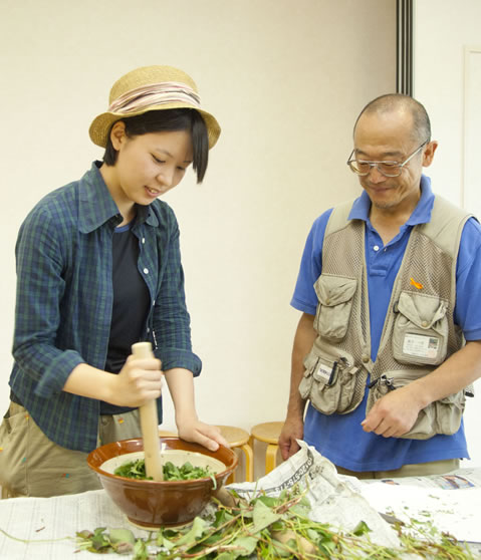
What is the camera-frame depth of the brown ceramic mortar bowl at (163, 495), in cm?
102.9
